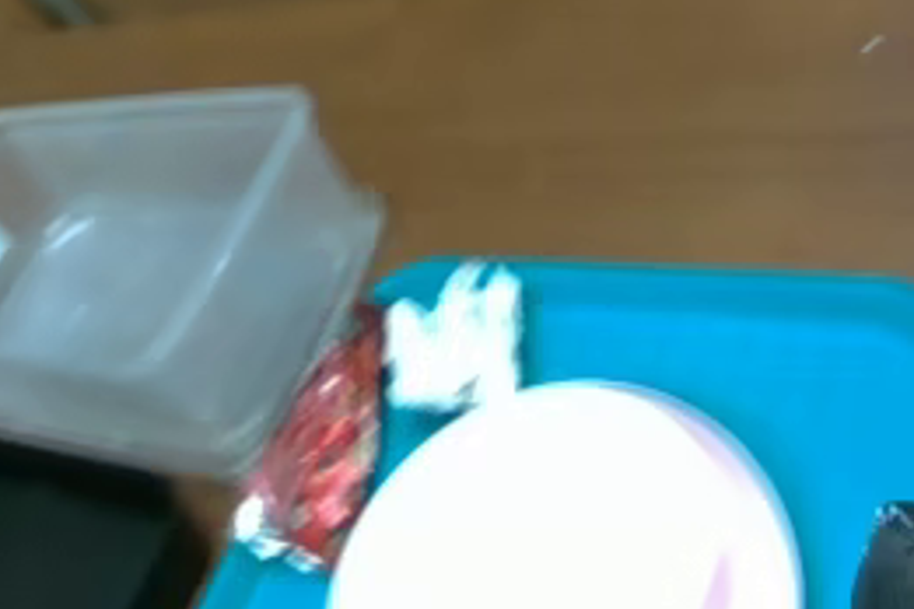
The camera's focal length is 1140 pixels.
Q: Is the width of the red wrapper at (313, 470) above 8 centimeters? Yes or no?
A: no
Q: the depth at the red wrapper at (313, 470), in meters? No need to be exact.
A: about 0.53 meters
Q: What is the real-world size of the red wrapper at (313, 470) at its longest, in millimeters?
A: about 108 millimeters
